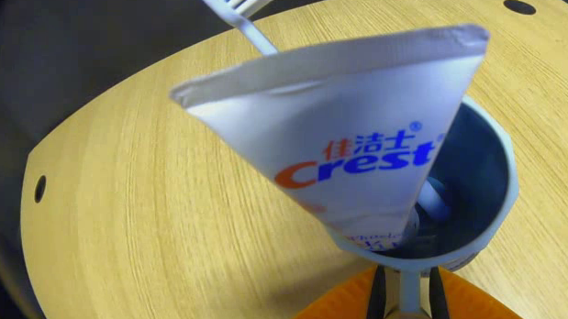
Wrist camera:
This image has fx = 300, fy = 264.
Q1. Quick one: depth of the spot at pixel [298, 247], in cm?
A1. 23.6cm

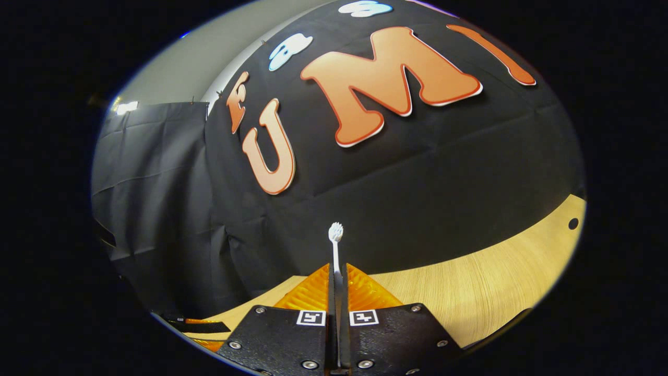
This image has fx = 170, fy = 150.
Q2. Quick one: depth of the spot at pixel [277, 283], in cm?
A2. 57.8cm

